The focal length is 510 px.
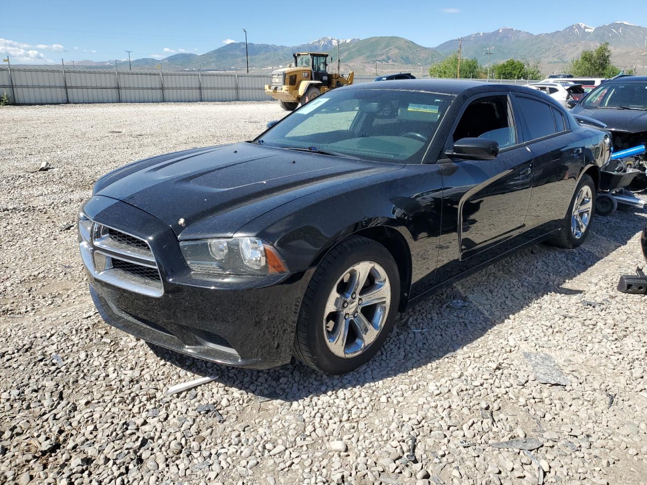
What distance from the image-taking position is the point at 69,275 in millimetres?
4414

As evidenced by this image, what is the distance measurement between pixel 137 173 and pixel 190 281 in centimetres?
129

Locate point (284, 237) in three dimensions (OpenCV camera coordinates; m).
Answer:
(-0.19, -0.02, 2.49)

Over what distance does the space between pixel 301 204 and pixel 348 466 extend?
1278 mm

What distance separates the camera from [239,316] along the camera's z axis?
2.48 meters

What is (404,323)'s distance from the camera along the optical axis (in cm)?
370

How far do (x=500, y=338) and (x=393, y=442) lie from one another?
1379mm

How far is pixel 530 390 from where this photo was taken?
2.95 m

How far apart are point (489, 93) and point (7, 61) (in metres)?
36.8

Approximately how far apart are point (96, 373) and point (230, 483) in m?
1.21

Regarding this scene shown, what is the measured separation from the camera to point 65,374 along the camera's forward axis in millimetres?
2961

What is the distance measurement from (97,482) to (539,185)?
12.4 ft

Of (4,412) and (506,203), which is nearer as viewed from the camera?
(4,412)

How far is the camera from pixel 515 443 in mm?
2520

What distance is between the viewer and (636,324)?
3.75m

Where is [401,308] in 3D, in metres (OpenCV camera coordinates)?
(0.50, 0.43, 3.31)

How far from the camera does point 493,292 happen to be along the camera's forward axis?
428 cm

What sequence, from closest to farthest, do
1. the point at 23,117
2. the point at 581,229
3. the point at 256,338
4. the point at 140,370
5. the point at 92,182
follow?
the point at 256,338 → the point at 140,370 → the point at 581,229 → the point at 92,182 → the point at 23,117

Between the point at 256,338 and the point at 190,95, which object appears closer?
the point at 256,338

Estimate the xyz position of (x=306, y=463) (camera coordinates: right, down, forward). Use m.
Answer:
(-0.08, 1.02, 2.37)

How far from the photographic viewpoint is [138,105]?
3303 cm

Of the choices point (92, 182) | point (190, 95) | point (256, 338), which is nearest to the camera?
point (256, 338)
